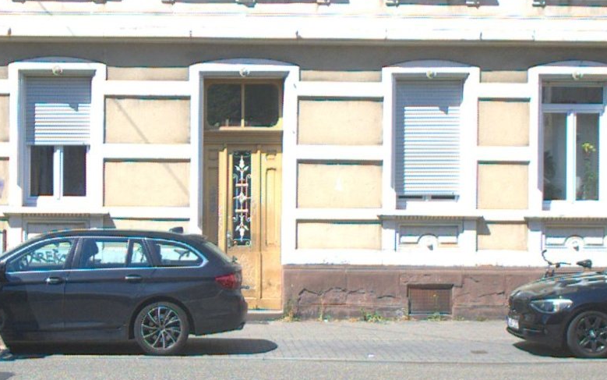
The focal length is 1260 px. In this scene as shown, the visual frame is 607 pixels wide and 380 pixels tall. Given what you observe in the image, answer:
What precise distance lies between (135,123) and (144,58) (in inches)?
40.0

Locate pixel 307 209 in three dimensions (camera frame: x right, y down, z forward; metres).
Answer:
(0.05, 0.30, 20.33)

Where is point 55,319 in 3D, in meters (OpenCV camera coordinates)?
(-3.02, 1.50, 15.12)

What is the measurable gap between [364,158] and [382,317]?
2.45 metres

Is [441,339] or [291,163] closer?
[441,339]

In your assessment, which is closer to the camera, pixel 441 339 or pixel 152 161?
pixel 441 339

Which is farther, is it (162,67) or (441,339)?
(162,67)

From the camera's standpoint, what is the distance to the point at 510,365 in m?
14.8

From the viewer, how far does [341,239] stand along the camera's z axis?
20393mm

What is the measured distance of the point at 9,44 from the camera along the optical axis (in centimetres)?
1999

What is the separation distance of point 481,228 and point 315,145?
2957 mm

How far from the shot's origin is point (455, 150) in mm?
20785

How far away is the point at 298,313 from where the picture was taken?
20112 mm

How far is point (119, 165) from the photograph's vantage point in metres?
20.1

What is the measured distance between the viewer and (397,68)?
20.5 metres

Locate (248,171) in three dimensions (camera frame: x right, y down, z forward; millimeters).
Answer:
(-900, -286, 20585)

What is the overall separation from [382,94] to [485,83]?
5.43 ft

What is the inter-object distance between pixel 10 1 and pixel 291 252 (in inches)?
233

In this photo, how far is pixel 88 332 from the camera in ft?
49.7

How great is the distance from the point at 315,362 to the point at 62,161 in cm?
1156

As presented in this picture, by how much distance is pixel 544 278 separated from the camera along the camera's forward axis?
17.1 m
